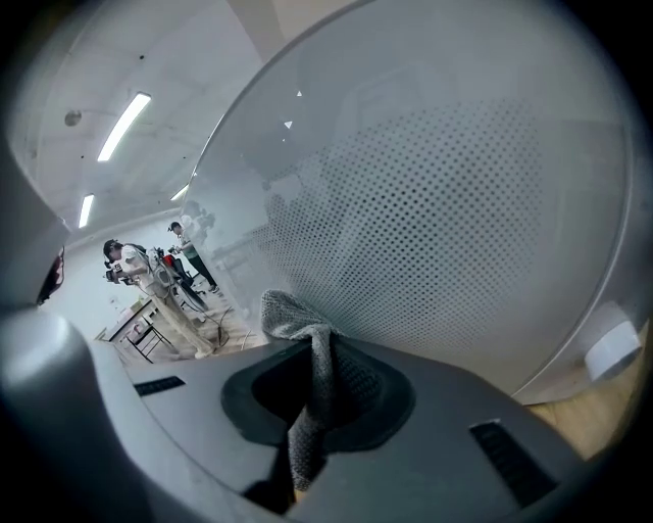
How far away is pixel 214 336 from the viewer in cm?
159.4

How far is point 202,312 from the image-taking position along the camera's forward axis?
7.506ft

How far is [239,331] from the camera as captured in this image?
1.55 m

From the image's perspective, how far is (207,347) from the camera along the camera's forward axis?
1395 millimetres
